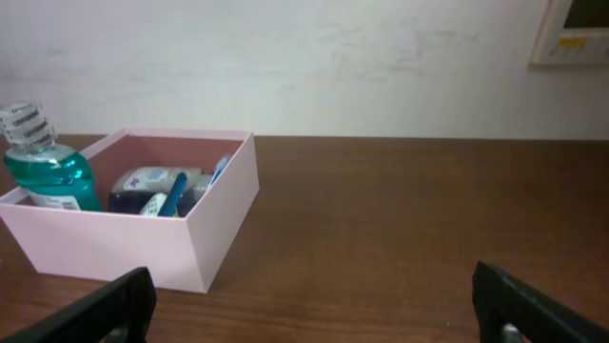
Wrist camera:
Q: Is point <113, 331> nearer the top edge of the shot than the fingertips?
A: No.
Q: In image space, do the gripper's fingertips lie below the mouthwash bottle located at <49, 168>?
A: Yes.
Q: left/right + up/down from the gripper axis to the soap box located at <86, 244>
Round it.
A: Aligning the claw with the soap box located at <86, 244> in the gripper frame takes 8 in left and 4 in down.
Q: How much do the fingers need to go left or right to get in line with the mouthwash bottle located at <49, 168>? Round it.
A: The lateral shift required before the jaws line up with the mouthwash bottle located at <49, 168> is 9 in left.
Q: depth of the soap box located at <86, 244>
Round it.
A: The distance from the camera to the soap box located at <86, 244> comes out to 11 in.
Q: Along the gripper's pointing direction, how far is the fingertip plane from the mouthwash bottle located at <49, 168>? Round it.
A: The remaining forward travel before the fingers are even with the mouthwash bottle located at <49, 168> is 7 in.
